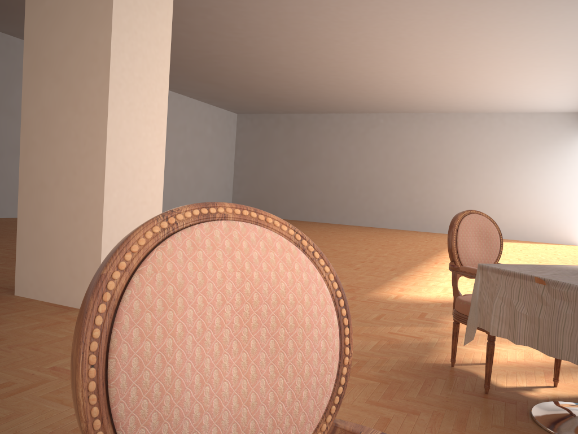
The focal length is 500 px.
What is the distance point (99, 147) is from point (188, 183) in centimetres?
1393

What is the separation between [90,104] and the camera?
362cm

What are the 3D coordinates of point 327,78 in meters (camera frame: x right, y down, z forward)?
(1.00, -3.73, 12.96)

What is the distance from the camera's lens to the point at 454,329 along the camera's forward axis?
294cm

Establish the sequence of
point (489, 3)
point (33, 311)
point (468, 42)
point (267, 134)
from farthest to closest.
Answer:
1. point (267, 134)
2. point (468, 42)
3. point (489, 3)
4. point (33, 311)

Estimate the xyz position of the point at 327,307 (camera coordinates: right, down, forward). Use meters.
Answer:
(0.05, 0.12, 0.71)

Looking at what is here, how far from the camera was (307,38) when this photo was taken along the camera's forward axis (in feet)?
32.0

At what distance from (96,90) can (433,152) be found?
14682 millimetres

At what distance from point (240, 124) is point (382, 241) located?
32.6 feet

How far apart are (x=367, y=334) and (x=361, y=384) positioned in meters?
0.98

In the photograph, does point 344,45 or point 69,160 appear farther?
point 344,45

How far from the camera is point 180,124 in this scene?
1666cm

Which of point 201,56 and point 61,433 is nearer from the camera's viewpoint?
point 61,433

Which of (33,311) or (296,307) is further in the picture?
(33,311)

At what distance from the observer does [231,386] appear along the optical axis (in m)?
0.63

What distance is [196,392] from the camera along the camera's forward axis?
603mm

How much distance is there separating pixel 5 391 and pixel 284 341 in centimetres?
206

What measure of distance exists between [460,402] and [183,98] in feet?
51.5

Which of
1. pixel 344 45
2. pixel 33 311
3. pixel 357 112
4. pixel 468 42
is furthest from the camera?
pixel 357 112

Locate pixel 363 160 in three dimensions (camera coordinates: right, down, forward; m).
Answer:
(2.66, -2.21, 17.81)

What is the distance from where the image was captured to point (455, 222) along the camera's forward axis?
297 cm

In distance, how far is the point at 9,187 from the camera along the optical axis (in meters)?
11.2

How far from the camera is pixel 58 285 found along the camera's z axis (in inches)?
149
